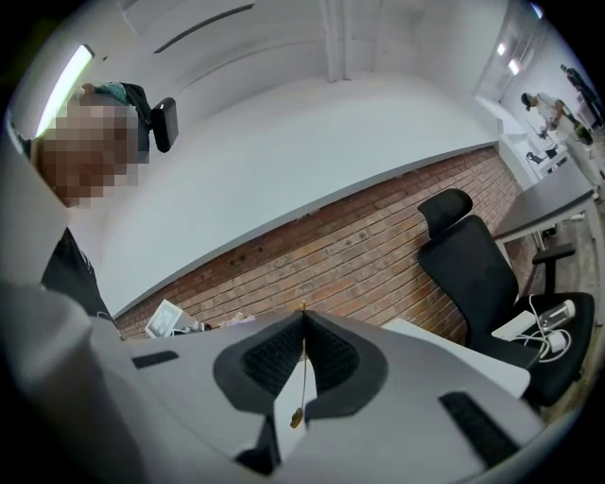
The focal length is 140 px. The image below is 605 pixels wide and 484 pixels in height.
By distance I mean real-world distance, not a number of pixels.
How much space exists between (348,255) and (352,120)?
945mm

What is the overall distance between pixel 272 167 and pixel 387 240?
0.76 metres

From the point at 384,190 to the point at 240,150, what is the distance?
1.00 m

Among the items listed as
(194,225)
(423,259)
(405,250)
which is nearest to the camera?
(423,259)

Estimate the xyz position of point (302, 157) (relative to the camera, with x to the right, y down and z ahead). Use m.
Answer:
(-0.015, -0.485, 0.754)

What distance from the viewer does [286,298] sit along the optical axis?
700 millimetres

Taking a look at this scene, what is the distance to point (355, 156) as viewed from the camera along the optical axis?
0.71m

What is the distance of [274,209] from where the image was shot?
68.2cm

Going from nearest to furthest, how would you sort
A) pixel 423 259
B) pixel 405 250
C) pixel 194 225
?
pixel 423 259, pixel 405 250, pixel 194 225

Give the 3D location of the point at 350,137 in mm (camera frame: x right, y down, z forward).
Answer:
(280, -653, 759)

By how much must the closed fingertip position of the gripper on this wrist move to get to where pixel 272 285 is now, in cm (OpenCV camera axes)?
(-16.7, 18.3, 62.0)

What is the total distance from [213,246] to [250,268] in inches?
9.45

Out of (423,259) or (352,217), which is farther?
(352,217)

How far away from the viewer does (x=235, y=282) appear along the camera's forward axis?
0.76 meters

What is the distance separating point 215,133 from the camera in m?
1.01

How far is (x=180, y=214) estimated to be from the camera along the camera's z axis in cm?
78.9

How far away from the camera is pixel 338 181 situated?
0.68 m

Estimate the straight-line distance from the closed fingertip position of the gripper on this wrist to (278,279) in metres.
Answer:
0.66

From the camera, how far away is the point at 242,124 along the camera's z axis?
0.97 meters

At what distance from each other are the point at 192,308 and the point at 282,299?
2.123 feet

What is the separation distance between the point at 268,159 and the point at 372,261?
2.743 ft

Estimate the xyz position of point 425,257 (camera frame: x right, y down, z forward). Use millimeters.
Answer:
(572, 77, 560)

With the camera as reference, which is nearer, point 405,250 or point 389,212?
point 405,250

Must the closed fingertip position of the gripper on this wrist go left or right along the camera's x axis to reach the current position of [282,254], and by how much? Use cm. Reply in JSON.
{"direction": "left", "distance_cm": 12.0}

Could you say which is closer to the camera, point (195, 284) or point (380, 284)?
point (380, 284)

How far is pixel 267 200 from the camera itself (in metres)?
0.70

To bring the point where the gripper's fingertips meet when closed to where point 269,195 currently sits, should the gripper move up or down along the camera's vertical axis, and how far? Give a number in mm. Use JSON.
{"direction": "up", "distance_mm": 293}
